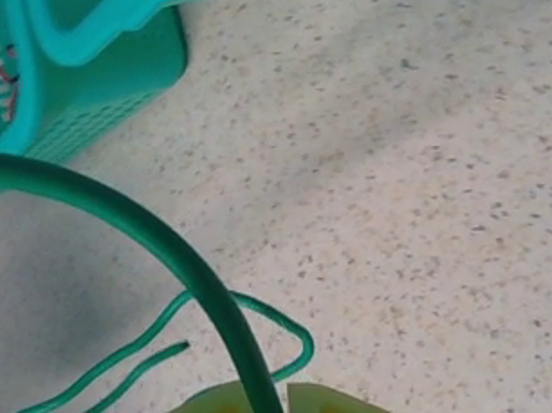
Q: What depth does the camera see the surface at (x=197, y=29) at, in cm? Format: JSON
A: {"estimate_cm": 36.3}
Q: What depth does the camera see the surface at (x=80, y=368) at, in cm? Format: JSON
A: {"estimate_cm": 51.1}
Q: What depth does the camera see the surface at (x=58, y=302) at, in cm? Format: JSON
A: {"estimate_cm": 52.4}
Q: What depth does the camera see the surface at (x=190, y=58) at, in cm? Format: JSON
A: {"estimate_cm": 37.0}
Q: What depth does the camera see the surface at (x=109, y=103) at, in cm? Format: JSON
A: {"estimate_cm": 34.0}
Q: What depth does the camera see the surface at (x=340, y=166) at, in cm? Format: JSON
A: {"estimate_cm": 30.2}
